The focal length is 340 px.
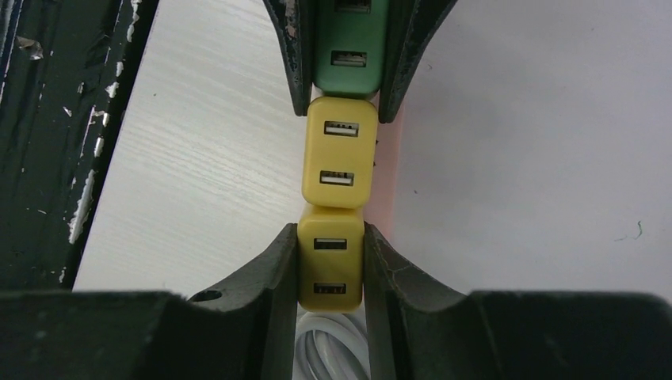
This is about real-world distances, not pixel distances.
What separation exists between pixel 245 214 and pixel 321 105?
106 millimetres

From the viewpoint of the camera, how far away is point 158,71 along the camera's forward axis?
0.627 feet

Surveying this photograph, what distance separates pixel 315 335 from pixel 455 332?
0.528 ft

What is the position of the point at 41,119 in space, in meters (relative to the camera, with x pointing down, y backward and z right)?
(-0.041, -0.194, -0.167)

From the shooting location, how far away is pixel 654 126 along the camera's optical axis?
19.4 centimetres

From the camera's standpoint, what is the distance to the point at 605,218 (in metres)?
0.203

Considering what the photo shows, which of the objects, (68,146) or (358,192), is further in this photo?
(68,146)

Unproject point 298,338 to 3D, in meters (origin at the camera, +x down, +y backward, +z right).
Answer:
(0.077, -0.179, -0.019)

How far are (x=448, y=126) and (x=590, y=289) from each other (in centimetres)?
13.6

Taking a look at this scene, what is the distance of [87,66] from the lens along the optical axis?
19.0 cm

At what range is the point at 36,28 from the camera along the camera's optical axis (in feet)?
0.611

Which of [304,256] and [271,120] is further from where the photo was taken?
[271,120]

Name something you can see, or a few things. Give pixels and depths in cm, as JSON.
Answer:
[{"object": "strip", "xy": [388, 175], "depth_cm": 19.9}]

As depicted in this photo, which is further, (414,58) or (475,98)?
(475,98)

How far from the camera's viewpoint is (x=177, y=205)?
0.202 meters

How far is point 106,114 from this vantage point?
194 mm

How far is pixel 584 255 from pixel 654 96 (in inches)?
3.86

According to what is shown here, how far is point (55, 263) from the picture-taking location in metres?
0.207
